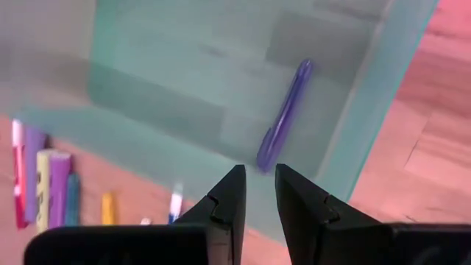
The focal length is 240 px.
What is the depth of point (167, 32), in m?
0.200
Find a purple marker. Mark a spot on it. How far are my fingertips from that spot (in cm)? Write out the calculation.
Where the fingertips would meet: at (263, 173), depth: about 10.9 cm
Purple marker: at (278, 131), depth: about 18.3 cm
Forward = object depth - fingertip depth = 18.3 - 10.9 = 7.4 cm
Right of the fingertips: about 1.9 cm
Down from the fingertips: about -2.0 cm
Straight-line distance = sqrt(forward^2 + right^2 + down^2) = sqrt(7.4^2 + 1.9^2 + (-2.0)^2) = 7.9 cm
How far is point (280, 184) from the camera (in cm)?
9.2
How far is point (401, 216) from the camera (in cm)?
17.0
